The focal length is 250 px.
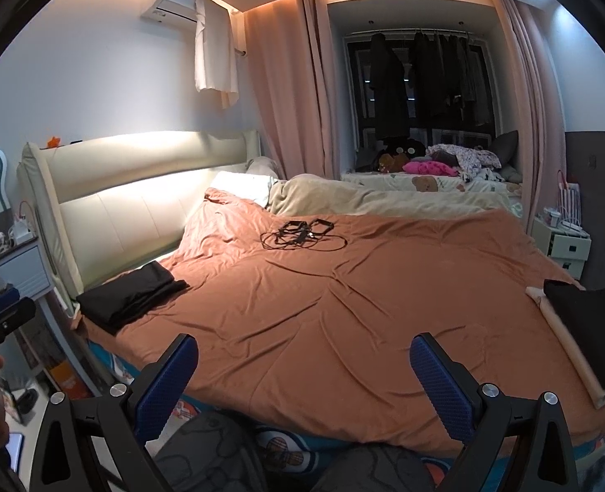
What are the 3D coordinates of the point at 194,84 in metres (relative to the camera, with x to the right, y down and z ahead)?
(-0.764, -1.162, 1.442)

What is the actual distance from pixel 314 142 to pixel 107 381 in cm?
197.7

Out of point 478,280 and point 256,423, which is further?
point 478,280

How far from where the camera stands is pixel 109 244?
881 millimetres

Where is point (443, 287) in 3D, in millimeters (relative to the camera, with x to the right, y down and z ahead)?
(394, 112, 630)

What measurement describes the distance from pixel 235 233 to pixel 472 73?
221.2 centimetres

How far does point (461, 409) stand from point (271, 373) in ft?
1.351

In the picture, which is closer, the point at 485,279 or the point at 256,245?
the point at 485,279

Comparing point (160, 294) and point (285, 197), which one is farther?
point (285, 197)

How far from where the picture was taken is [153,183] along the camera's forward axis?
116.3cm

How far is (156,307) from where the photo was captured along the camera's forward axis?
653 millimetres

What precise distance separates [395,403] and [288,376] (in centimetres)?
19.0

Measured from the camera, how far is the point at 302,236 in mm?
1137

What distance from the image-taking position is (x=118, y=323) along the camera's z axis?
1.800 feet

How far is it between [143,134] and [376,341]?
145.7 centimetres

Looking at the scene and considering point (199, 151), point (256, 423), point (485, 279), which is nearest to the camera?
point (256, 423)

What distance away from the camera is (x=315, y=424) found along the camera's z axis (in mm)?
313

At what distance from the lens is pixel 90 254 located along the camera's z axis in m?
0.793

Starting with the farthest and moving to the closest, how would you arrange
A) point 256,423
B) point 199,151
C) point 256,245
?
point 199,151 > point 256,245 > point 256,423

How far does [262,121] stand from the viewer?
75.57 inches

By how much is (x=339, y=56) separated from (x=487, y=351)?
91.96 inches

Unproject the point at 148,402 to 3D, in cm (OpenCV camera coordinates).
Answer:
(-5.0, 4.9, 6.0)

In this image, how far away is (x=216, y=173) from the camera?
159.9cm
